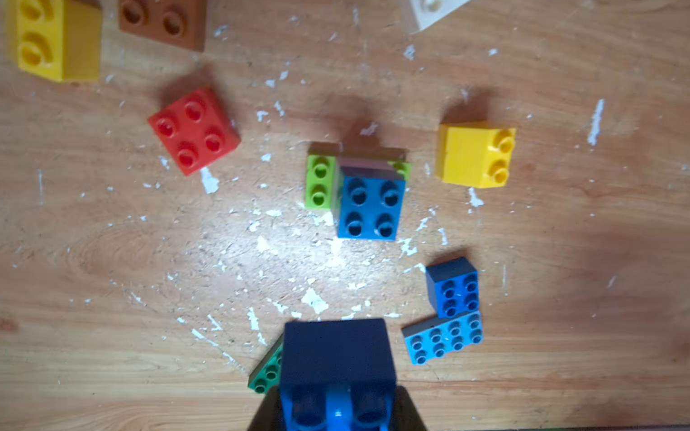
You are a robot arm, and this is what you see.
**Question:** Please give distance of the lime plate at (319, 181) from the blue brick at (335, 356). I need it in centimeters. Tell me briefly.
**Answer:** Estimated: 11.5 centimeters.

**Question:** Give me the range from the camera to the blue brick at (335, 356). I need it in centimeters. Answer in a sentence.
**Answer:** I'd say 8.5 centimeters.

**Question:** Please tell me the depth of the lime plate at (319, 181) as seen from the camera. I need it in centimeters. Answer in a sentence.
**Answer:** I'd say 18.4 centimeters.

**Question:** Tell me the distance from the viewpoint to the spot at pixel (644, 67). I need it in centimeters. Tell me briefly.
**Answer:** About 20.4 centimeters.

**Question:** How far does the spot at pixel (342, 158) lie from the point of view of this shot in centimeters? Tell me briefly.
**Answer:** Roughly 18.2 centimeters from the viewpoint.

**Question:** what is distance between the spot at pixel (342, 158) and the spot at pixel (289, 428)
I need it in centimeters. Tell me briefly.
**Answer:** Just about 13.3 centimeters.

